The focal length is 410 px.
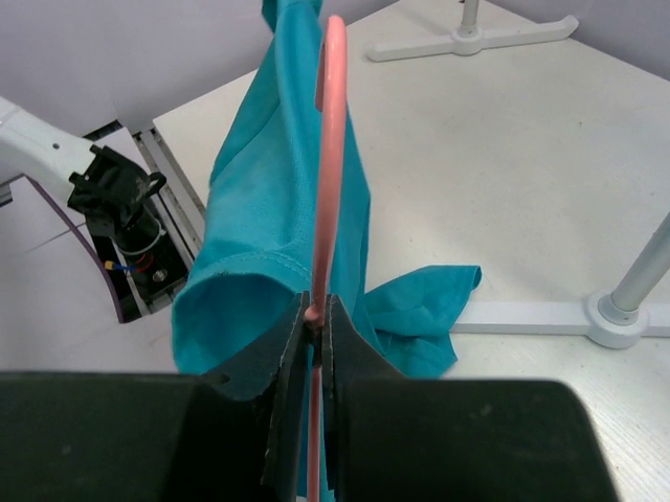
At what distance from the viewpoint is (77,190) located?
45.9 cm

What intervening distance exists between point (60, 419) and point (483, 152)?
640 millimetres

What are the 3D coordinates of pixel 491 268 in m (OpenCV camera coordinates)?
(0.188, 0.013, 0.492)

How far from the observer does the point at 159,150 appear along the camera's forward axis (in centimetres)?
73.3

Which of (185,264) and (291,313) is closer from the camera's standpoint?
(291,313)

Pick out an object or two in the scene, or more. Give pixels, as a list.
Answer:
- hanger (331, 156)

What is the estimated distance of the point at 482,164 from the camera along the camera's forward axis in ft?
1.925

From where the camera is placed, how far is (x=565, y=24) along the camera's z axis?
71.3 cm

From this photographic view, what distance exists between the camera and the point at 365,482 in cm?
2.9

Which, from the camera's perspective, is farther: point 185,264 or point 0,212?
point 0,212

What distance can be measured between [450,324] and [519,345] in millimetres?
79

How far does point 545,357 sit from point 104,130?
81.1 cm

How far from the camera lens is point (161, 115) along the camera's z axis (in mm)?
770

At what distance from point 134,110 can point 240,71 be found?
0.221 m

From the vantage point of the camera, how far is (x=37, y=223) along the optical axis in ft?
2.151

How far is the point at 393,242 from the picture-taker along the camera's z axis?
0.535m

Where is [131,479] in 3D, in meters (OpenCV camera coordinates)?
(-0.015, 0.016, 0.029)
